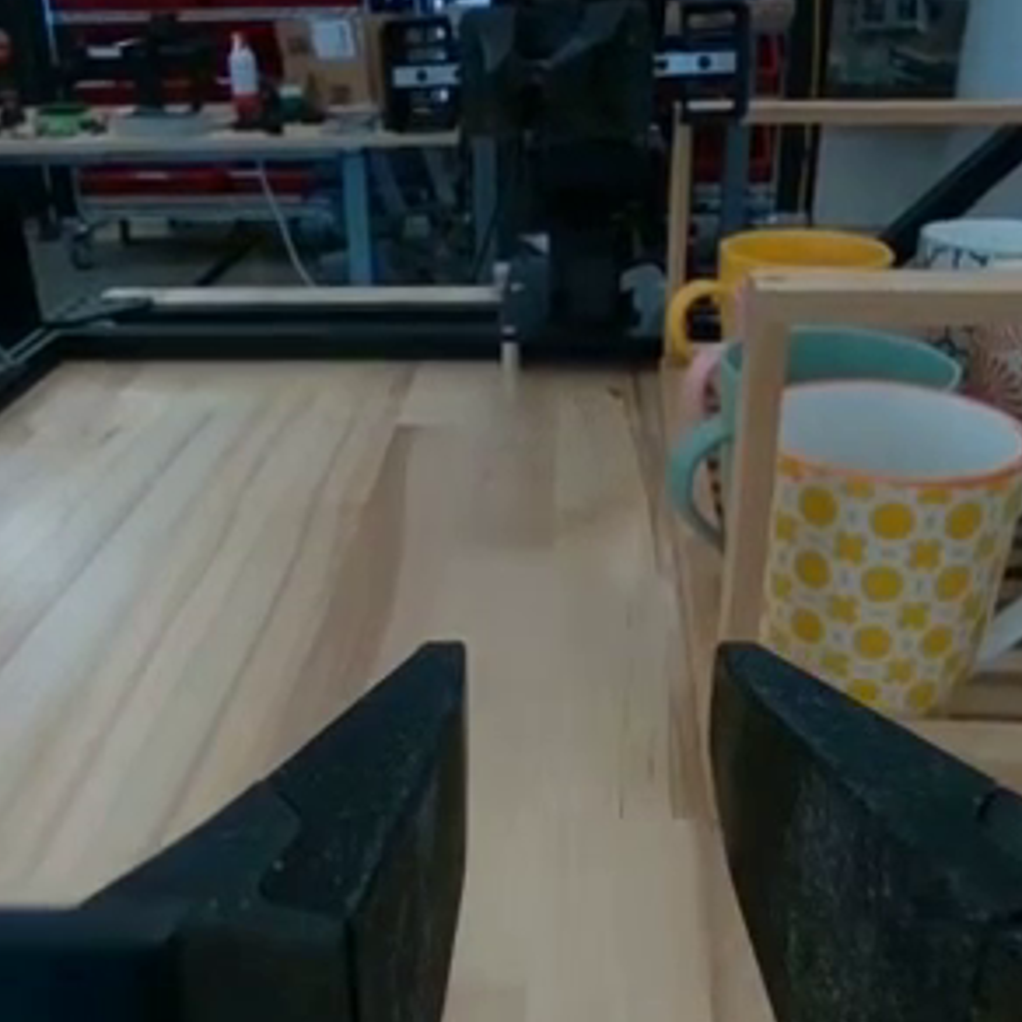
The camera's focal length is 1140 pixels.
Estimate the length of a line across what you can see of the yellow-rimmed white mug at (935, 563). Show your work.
Physical size ~ 10.7 cm
Endpoints: (919, 715), (955, 392)
Size in the image = sqrt((955 - 919)**2 + (715 - 392)**2) = 325 px
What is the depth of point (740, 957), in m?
0.307
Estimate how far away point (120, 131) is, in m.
3.331
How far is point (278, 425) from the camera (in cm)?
66.3
